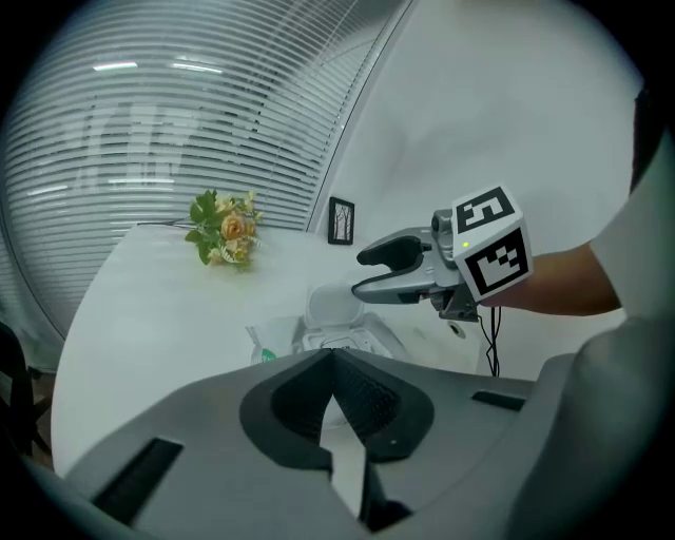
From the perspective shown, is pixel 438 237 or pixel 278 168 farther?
pixel 278 168

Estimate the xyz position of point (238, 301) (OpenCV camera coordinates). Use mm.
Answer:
(-145, 46, 209)

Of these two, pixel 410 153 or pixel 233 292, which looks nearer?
pixel 233 292

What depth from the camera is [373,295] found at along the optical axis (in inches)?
6.97

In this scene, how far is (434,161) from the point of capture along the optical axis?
1.580ft

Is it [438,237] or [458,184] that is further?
[458,184]

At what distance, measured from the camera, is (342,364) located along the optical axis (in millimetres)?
92

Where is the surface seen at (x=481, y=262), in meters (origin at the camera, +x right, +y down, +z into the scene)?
(0.106, -0.006, 0.094)

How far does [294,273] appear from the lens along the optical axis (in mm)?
320

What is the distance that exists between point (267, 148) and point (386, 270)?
1.702 feet

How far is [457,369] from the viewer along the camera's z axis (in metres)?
0.22

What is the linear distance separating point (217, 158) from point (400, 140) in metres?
0.66

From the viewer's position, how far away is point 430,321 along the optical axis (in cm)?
33.5

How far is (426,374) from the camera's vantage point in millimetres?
60

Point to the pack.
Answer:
(306,335)

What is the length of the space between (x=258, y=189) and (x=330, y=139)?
28.3 cm

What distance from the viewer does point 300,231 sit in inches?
21.85

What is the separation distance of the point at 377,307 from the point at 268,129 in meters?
0.53
